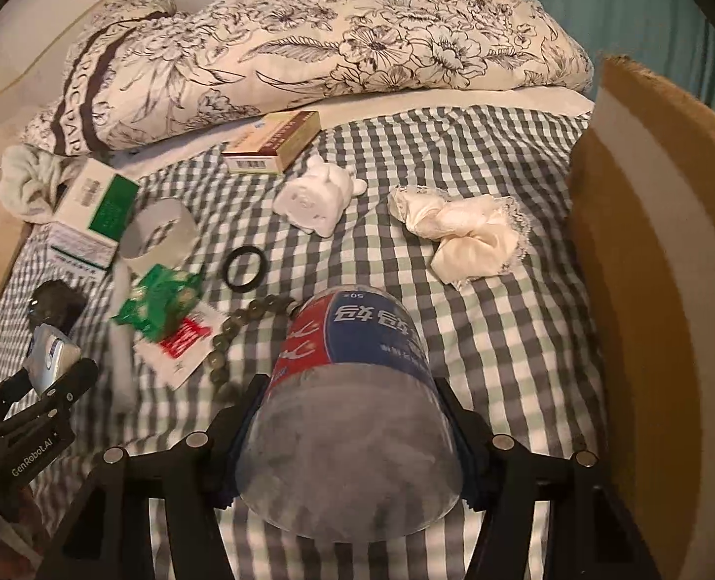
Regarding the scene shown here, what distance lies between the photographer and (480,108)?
0.919 ft

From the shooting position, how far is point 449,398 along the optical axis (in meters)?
0.092

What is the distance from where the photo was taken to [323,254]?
0.704 ft

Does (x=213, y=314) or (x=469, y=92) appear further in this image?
(x=469, y=92)

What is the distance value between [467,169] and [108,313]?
35.1cm

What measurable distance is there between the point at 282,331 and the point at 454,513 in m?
0.141

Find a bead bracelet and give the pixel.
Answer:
[232, 346]

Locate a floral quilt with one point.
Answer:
(351, 36)

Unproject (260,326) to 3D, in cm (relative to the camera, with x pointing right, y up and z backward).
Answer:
(-6.1, -2.3, -18.5)

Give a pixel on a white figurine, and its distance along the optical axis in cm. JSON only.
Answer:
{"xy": [316, 201], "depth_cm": 20.4}

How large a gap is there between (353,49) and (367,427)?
17.11 inches

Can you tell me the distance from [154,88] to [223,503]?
476 millimetres

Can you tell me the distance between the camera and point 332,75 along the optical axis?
0.331 m

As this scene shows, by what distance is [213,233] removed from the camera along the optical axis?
0.800ft

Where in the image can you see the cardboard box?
(656, 287)

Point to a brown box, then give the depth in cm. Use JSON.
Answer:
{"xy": [274, 142], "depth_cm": 27.7}

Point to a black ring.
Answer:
(244, 270)

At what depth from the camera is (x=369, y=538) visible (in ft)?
0.227

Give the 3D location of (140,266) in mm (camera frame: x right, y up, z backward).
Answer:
(-190, 23, -219)

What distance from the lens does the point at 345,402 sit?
0.228 ft

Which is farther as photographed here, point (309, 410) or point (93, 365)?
point (93, 365)

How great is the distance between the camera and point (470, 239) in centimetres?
17.0

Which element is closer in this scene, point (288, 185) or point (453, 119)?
point (288, 185)
